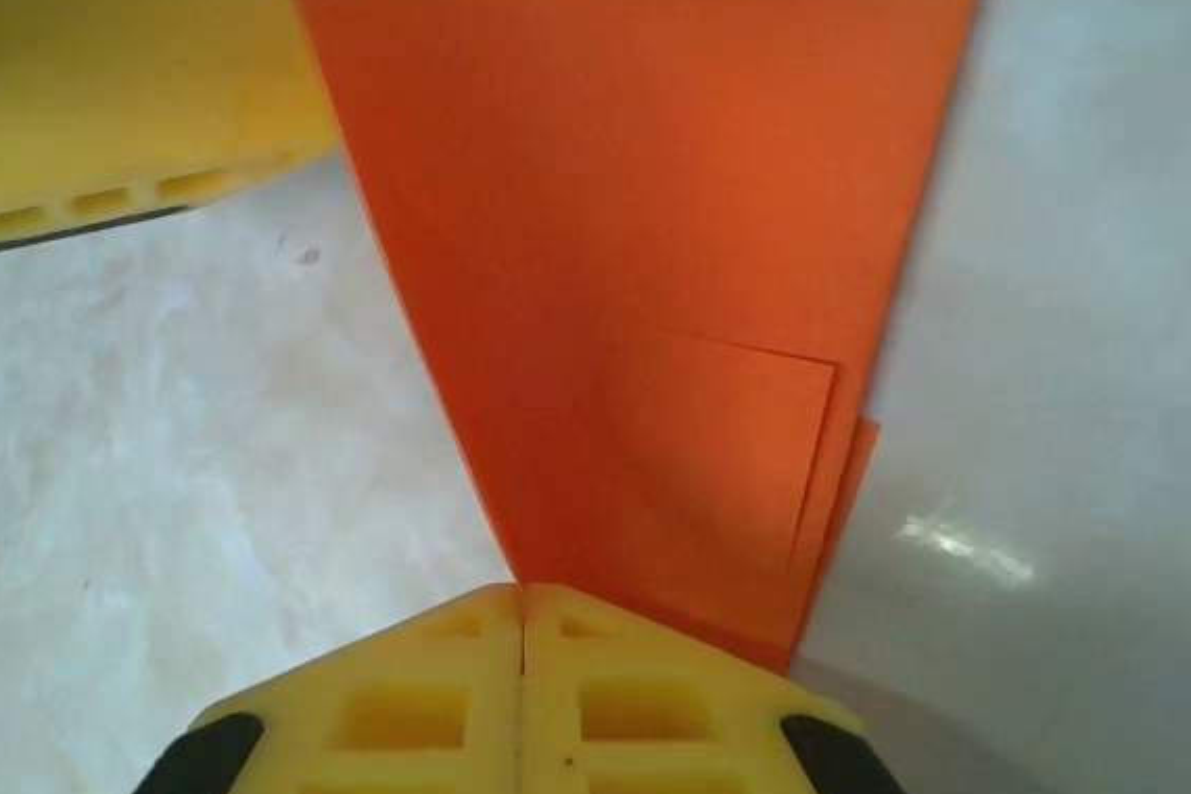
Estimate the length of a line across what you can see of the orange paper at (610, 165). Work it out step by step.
Actual span ≈ 7.7 cm
Edge pixels: (334, 98), (906, 238)
Span in the image = sqrt((906 - 334)^2 + (238 - 98)^2) = 589 px
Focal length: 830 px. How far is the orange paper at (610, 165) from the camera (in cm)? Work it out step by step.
Distance = focal length * actual span / span in the image = 830 * 7.7 / 589 = 10.9 cm
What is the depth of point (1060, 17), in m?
0.093
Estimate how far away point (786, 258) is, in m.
0.100
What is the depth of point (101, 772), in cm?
14.5
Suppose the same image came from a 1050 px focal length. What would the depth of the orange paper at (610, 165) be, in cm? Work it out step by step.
Distance = focal length * actual span / span in the image = 1050 * 7.7 / 589 = 13.7 cm
